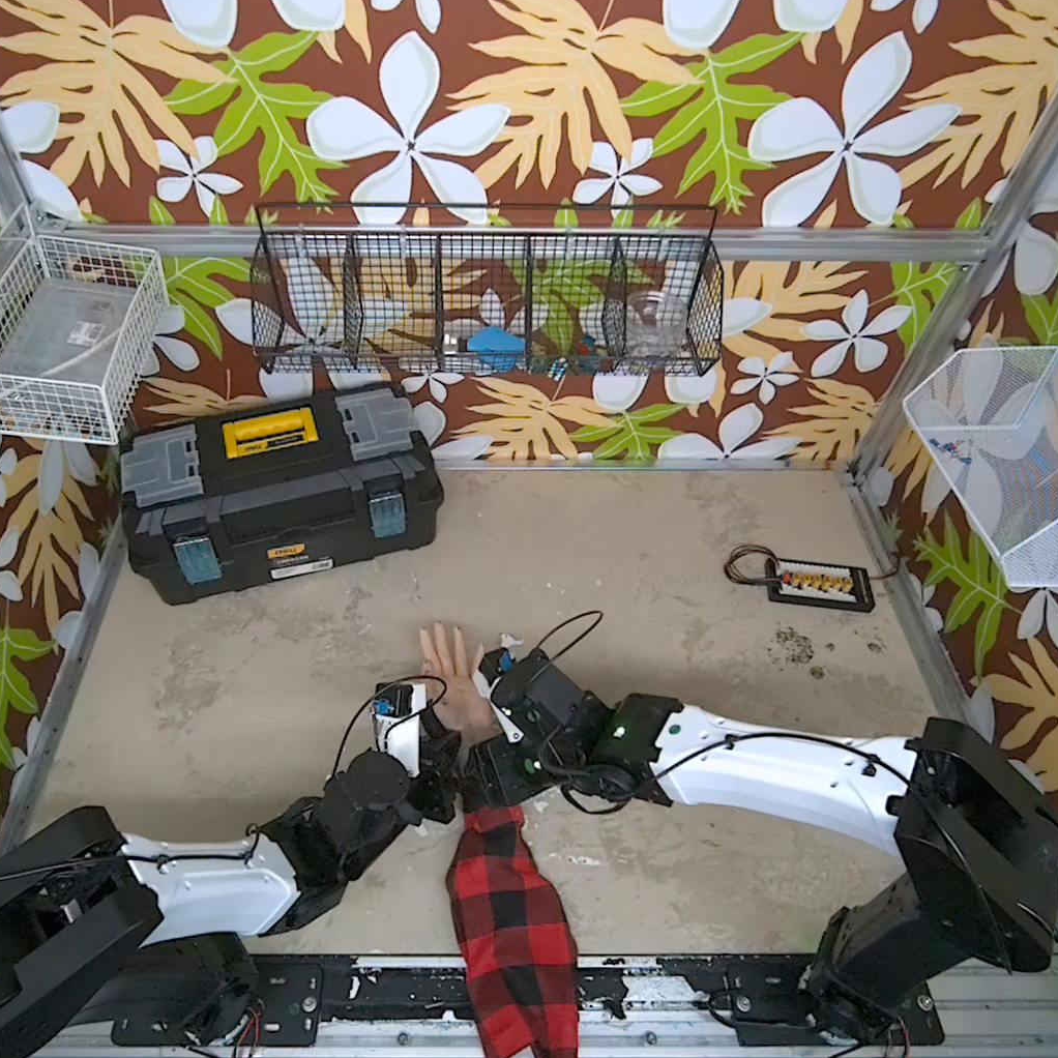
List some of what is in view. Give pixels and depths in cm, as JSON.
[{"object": "black power strip with cable", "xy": [821, 585], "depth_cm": 107.0}, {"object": "black wire basket", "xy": [373, 290], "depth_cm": 99.5}, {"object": "blue item in black basket", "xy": [499, 350], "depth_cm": 95.8}]
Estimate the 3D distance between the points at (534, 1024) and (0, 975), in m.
0.50
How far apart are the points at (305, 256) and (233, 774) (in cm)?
64.3
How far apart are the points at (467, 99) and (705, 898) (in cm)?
91.4
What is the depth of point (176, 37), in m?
0.79
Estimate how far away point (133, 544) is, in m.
0.96
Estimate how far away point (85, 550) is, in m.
1.12
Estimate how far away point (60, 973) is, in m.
0.43
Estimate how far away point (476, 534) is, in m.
1.16
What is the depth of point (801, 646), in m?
1.03
